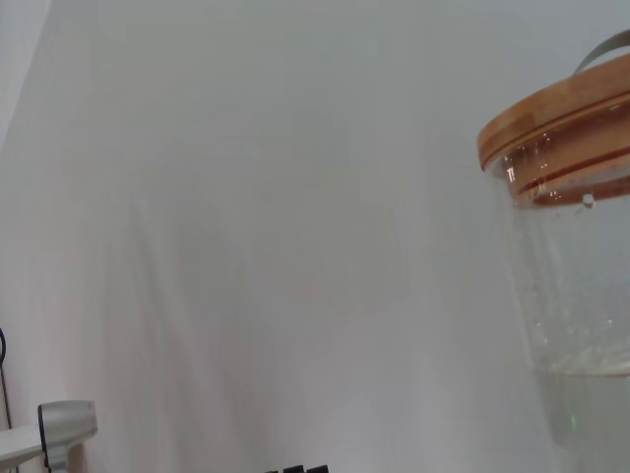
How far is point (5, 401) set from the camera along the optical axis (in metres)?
1.073

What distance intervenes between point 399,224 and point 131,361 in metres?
0.415

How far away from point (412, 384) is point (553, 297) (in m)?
0.145

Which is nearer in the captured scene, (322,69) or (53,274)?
(322,69)

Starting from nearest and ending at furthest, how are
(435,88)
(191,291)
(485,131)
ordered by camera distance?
(485,131) < (435,88) < (191,291)

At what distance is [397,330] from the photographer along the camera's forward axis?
0.401m

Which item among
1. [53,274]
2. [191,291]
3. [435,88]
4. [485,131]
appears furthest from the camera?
[53,274]

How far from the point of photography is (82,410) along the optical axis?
59.2cm

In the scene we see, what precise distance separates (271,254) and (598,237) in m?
0.282

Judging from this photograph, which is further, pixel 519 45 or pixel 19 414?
pixel 19 414

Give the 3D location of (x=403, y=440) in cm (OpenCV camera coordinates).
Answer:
(5.4, 13.5, 39.9)

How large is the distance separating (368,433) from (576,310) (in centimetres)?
20.1

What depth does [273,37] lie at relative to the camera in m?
0.479

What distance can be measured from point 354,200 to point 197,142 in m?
0.205

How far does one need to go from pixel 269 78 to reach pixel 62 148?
434 mm

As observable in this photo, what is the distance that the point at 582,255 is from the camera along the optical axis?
0.864 ft

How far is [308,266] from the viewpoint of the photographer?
45.9 centimetres

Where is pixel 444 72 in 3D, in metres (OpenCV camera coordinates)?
(0.076, -0.102, 0.371)

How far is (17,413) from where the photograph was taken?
1.008 meters

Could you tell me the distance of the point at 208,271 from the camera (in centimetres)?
55.5

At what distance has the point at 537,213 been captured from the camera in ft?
0.886

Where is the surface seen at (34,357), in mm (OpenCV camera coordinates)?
(-442, 184, 928)
